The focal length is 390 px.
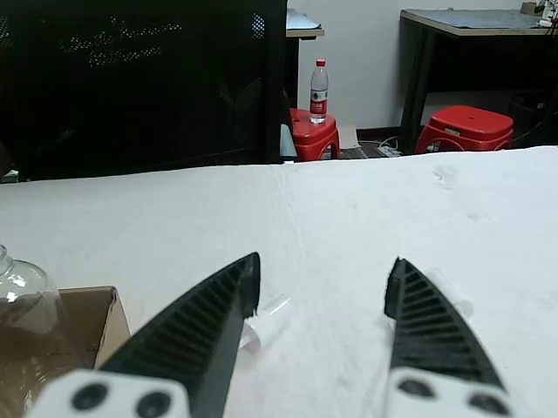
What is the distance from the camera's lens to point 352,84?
2086 mm

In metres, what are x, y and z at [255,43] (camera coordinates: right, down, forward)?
(-0.049, -0.263, 0.627)

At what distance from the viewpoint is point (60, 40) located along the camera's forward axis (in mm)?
556

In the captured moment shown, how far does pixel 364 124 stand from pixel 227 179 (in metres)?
1.831

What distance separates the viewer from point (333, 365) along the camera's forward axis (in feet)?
0.949

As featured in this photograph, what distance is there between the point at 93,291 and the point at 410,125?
1.975 metres

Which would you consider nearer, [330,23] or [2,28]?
[2,28]

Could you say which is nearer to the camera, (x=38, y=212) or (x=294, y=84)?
(x=38, y=212)

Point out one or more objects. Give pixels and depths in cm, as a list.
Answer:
- bottle (17, 278): 20.0 cm

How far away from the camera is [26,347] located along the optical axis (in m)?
0.220

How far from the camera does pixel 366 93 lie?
212.1 centimetres

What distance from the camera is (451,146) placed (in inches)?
64.68

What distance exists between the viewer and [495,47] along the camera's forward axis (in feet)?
6.223

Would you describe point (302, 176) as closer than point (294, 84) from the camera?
Yes

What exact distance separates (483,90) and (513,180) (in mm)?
1747

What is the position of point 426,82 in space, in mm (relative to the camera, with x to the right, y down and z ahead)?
(675, -613, 1901)

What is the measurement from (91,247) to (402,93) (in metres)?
2.043

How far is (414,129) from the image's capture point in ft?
6.564
